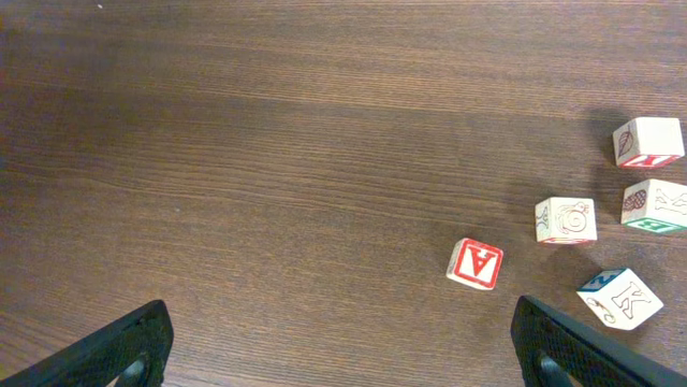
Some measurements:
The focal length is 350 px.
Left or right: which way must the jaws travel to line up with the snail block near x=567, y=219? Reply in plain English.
To reach the snail block near x=567, y=219, the hand has to go right.
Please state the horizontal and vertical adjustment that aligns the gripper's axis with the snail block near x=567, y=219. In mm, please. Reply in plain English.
The in-plane displacement from the gripper axis to the snail block near x=567, y=219 amounts to 168 millimetres right and 58 millimetres down.
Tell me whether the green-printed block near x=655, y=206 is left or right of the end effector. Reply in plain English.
Aligning the TCP with the green-printed block near x=655, y=206 requires a shift to the right.
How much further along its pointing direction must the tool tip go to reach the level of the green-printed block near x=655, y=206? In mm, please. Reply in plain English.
For the fingertips to be even with the green-printed block near x=655, y=206, the arm must advance 154 millimetres.
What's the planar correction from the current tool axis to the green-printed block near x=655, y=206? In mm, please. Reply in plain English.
The sideways and vertical offset from the gripper's axis to the green-printed block near x=655, y=206 is 230 millimetres right and 48 millimetres down.
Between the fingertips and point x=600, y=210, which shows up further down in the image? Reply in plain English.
In the image, the fingertips appear further down.
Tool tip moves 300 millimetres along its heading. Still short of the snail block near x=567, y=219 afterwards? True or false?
False
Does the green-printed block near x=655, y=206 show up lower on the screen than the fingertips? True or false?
False.
